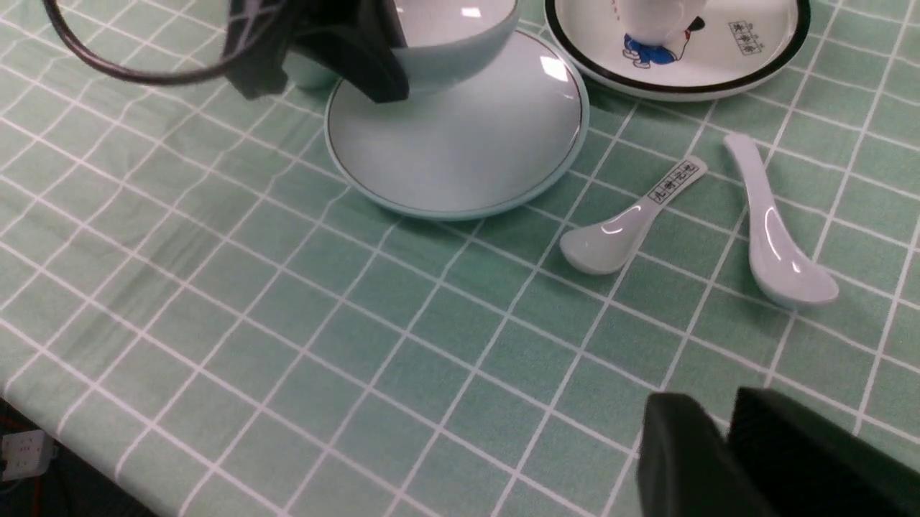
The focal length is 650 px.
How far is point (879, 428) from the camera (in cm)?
34.6
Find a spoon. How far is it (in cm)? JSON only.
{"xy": [796, 284], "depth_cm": 37.2}
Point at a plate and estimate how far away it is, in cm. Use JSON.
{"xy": [742, 38], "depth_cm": 48.8}
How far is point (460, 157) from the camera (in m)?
0.448
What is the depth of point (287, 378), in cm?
38.1
